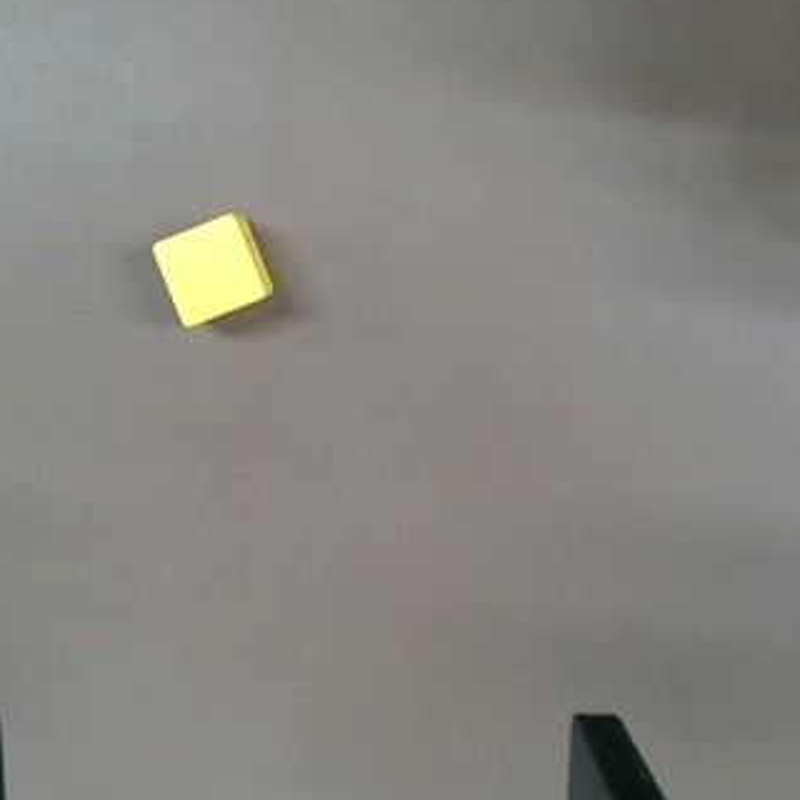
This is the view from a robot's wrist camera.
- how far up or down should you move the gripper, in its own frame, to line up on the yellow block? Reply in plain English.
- Looking through the wrist camera, the vertical separation between the gripper's forward line and the yellow block is 8.4cm up.
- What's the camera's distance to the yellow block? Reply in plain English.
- The distance from the camera to the yellow block is 52.8cm.
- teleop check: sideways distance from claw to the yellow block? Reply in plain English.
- Measured sideways from the fingers, the position of the yellow block is 6.6cm to the left.
